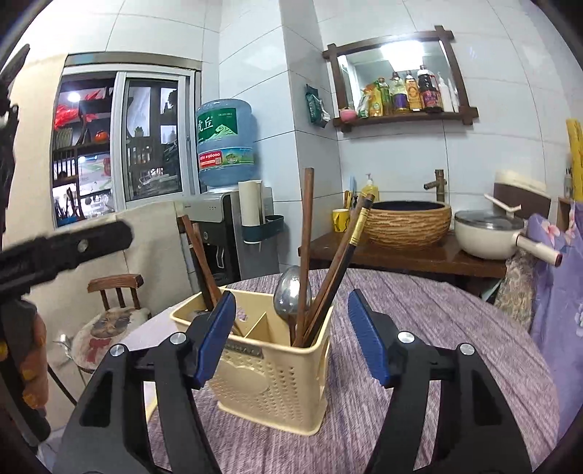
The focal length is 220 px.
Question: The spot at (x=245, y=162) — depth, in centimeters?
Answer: around 89.3 cm

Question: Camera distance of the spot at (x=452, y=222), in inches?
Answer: around 33.1 in

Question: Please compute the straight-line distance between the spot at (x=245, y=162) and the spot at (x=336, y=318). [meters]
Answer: around 0.729 m

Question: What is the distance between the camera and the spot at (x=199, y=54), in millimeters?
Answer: around 897 mm

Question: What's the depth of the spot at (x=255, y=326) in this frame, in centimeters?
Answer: around 20.5 cm

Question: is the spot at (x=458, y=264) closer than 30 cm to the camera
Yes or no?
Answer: no

